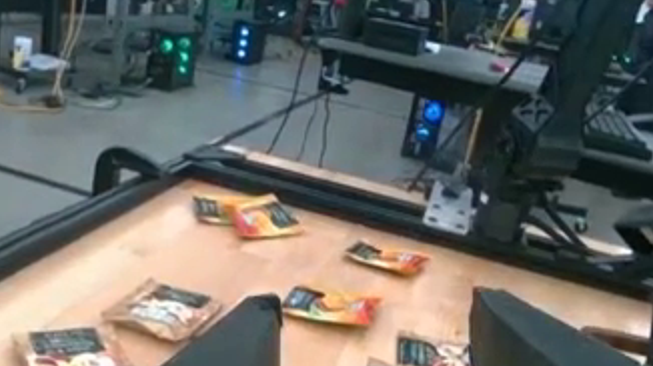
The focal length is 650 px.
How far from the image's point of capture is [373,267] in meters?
0.626

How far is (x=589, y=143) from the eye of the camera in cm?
111.6

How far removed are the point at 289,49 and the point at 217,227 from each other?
16.784 ft

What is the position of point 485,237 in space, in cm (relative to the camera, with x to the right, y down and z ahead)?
(17.5, 6.0, 71.9)

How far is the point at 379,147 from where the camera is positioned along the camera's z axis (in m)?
3.939

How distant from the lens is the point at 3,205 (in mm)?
2577

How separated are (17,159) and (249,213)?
9.121 ft

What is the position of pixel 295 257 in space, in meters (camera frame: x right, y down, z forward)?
(-0.030, 0.071, 0.617)

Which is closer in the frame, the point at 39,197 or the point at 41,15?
the point at 39,197

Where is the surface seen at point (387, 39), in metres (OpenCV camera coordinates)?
(0.117, -0.279, 1.267)

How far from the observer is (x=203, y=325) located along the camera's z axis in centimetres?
46.7

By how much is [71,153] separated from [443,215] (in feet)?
9.550

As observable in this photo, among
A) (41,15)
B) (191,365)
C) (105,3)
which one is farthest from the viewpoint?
(105,3)

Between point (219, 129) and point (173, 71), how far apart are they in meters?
1.064

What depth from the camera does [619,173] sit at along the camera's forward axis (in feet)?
3.578

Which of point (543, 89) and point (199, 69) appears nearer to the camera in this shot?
point (543, 89)

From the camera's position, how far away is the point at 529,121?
668 mm

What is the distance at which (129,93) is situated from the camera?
4702 millimetres

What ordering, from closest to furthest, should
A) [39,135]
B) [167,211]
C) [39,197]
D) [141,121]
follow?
[167,211], [39,197], [39,135], [141,121]

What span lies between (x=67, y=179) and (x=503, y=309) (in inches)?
121.64

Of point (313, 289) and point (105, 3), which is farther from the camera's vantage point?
point (105, 3)

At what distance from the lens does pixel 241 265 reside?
1.890ft

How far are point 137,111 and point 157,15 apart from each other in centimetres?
116.0
